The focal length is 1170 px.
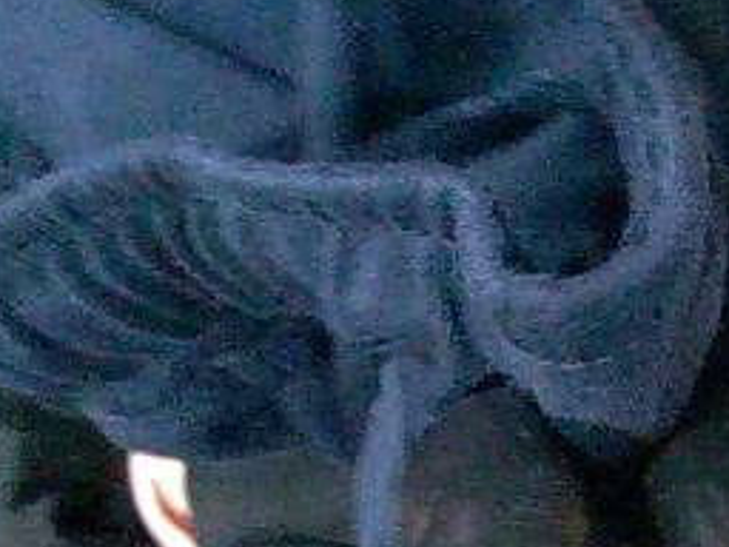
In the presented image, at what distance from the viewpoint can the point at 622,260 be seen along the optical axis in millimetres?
75

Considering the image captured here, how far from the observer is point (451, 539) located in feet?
0.228

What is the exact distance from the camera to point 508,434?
7.9 cm

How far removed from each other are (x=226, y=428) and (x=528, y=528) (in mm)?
120

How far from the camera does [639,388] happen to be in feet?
0.254

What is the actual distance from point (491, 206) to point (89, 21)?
10.0cm

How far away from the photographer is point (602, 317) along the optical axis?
0.244 ft

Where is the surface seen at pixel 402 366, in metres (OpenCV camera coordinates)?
(0.004, 0.009, 0.105)

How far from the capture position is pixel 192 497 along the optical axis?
0.258 metres

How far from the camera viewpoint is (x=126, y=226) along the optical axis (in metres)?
0.140

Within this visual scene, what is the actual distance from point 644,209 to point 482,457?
21mm

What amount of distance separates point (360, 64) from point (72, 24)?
65mm

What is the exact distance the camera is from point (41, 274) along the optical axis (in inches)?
6.09

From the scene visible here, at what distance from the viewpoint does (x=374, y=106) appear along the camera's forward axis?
0.130 m

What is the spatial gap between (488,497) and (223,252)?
0.214 ft

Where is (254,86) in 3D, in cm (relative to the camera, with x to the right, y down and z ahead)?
(-1.3, -2.3, 15.3)

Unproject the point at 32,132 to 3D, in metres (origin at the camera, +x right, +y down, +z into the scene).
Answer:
(-0.052, -0.022, 0.195)

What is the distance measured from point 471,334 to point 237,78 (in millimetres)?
75
